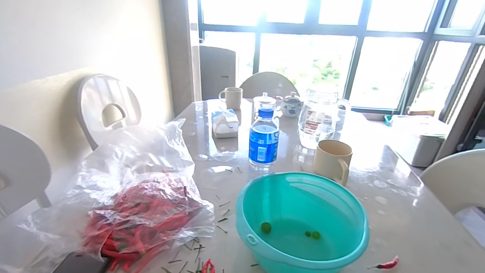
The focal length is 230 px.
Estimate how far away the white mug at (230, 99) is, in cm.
115.3
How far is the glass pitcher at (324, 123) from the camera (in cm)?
78.3
